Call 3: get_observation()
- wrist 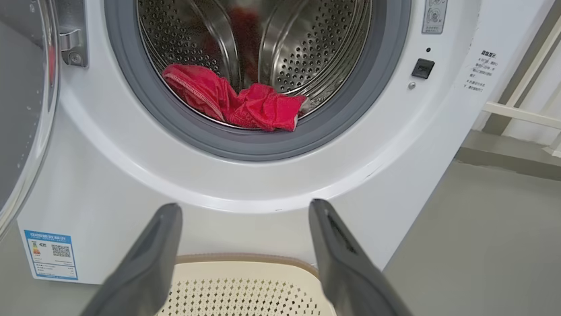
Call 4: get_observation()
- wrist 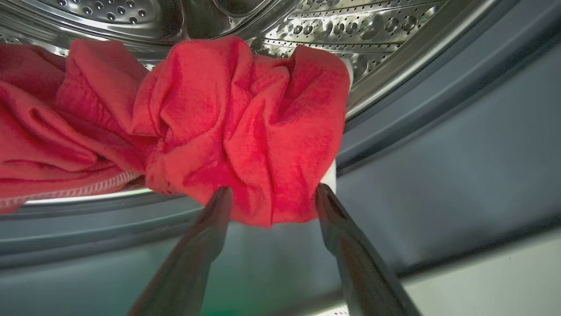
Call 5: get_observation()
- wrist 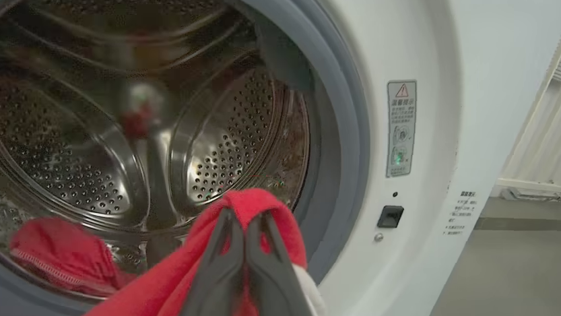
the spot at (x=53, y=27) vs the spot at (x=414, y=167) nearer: The spot at (x=414, y=167).
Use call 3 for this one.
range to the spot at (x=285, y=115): 18.3 inches.
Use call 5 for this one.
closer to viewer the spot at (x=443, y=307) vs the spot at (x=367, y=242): The spot at (x=367, y=242).
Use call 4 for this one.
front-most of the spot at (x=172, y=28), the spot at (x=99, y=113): The spot at (x=99, y=113).
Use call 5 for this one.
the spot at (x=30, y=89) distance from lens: 16.7 inches.
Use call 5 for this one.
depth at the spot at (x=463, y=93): 10.0 inches.
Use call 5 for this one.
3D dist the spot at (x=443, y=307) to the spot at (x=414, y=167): 33.5 inches.
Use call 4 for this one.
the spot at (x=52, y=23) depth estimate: 9.8 inches.
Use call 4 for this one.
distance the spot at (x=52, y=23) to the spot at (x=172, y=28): 5.7 inches.
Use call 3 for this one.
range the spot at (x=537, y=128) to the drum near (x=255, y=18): 57.1 inches.
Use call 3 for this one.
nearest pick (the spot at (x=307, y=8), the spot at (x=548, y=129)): The spot at (x=307, y=8).
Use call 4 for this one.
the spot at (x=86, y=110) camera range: 4.2 inches.
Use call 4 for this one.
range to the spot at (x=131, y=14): 10.8 inches.
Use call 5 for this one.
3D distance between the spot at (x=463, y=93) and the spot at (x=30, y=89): 20.3 inches.
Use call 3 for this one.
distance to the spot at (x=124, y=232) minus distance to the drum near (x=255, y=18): -7.8 inches.
